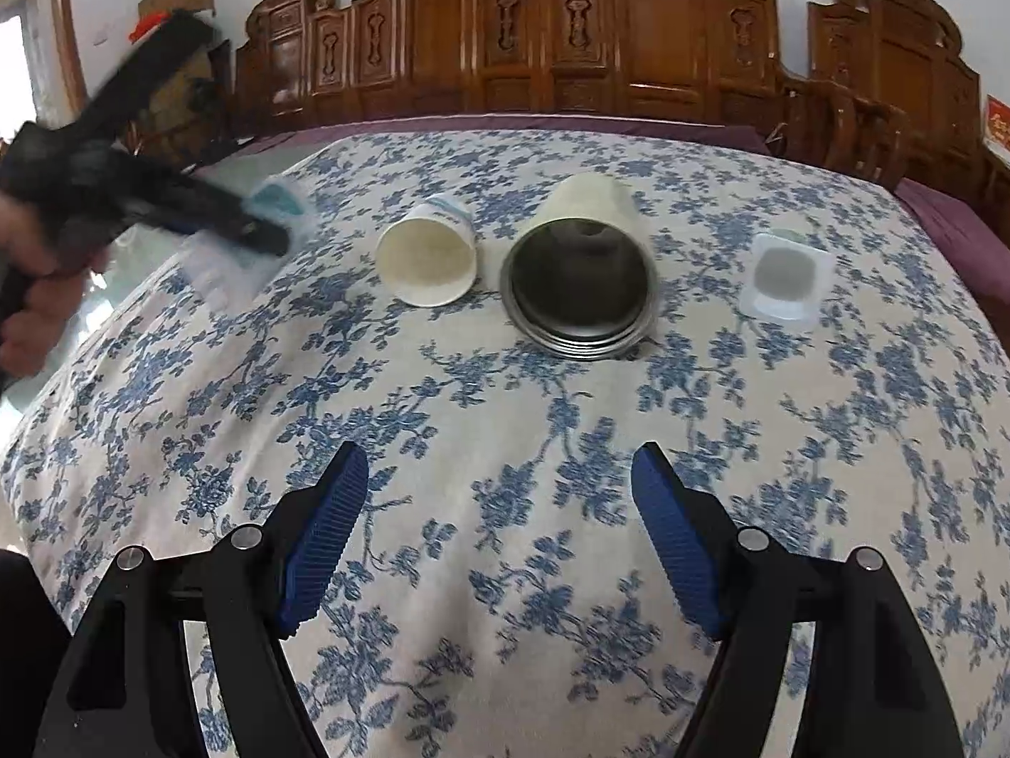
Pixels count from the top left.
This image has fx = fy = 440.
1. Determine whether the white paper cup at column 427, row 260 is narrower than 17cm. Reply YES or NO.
YES.
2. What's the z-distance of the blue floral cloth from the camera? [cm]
24.8cm.
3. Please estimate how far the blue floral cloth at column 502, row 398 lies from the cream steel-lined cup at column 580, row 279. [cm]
8.7cm.
